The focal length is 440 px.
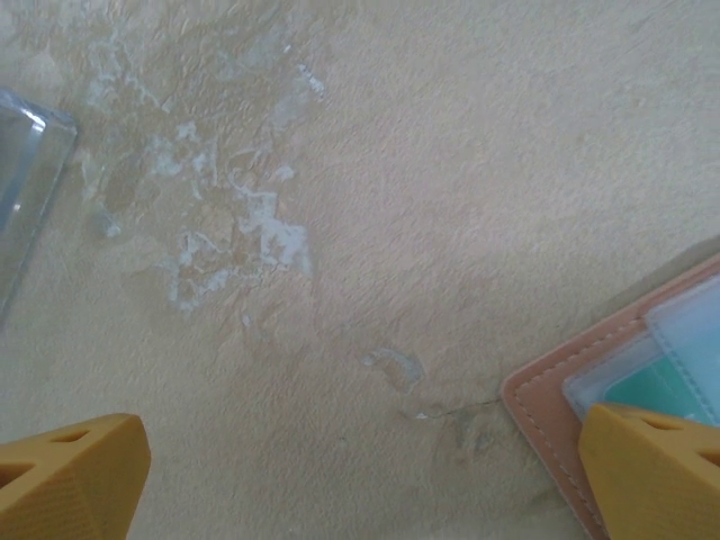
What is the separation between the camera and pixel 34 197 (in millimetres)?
128

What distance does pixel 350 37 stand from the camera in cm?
11.6

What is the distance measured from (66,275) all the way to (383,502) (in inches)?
4.24

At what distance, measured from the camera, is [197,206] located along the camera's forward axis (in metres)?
0.120

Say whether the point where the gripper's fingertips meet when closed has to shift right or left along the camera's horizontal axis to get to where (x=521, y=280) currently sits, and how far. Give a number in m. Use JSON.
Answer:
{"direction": "right", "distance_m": 0.039}

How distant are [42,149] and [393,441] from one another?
130 millimetres

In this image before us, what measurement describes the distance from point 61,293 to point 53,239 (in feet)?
0.053

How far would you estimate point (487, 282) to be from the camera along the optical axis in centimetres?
10.6

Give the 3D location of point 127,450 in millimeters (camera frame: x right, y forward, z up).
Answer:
(-46, 88, -37)

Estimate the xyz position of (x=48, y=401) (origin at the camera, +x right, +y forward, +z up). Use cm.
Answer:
(-8.8, 12.4, -3.8)

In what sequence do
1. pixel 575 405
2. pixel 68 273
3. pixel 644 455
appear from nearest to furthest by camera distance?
pixel 644 455 < pixel 575 405 < pixel 68 273

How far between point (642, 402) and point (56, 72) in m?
0.180

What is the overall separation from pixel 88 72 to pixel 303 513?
0.139 m

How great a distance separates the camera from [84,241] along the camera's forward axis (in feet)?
0.412

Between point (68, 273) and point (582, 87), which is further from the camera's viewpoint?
point (68, 273)

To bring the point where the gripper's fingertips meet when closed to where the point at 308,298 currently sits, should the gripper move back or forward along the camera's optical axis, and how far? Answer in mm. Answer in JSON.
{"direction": "forward", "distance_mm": 19}

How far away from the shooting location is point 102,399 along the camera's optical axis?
12.1 centimetres

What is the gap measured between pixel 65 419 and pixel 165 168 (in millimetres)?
76

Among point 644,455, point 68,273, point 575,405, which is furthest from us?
point 68,273

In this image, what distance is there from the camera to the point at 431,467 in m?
0.105

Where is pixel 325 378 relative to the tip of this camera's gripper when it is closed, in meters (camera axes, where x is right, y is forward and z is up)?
(-0.008, 0.017, 0.006)

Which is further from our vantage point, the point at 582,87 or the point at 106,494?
the point at 582,87

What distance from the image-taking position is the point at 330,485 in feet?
0.357

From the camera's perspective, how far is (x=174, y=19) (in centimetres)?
12.6

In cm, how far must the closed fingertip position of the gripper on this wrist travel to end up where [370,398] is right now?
1.5

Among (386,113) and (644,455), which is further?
(386,113)

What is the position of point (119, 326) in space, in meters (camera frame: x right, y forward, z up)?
(-0.066, 0.122, -0.017)
